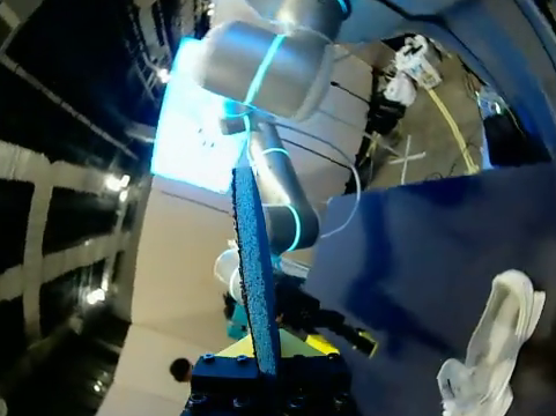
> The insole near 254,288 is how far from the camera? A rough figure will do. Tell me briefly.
Seen from the camera, the insole near 254,288 lies at a depth of 7 centimeters.
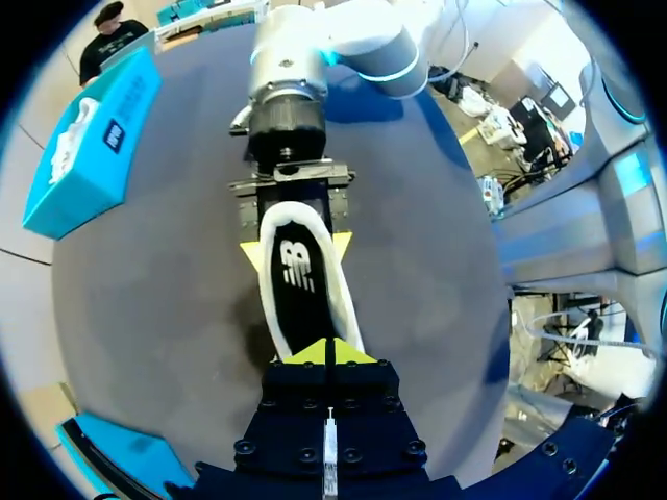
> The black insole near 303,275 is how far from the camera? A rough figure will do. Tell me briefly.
Seen from the camera, the black insole near 303,275 lies at a depth of 23 centimeters.
